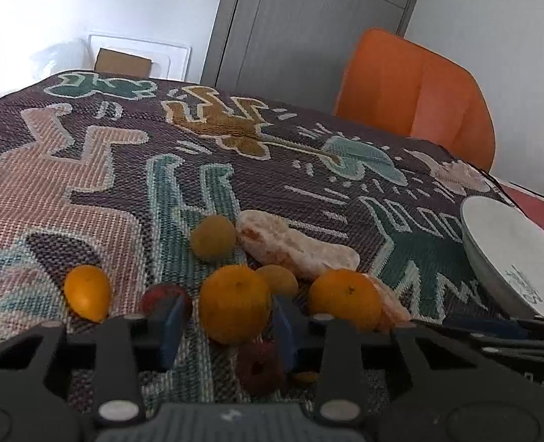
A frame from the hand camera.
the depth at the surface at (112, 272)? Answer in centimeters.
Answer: 19.0 cm
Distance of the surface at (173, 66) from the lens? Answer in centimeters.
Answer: 152.3 cm
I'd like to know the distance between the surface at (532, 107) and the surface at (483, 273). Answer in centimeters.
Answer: 103.4 cm
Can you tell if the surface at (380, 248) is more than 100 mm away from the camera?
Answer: yes
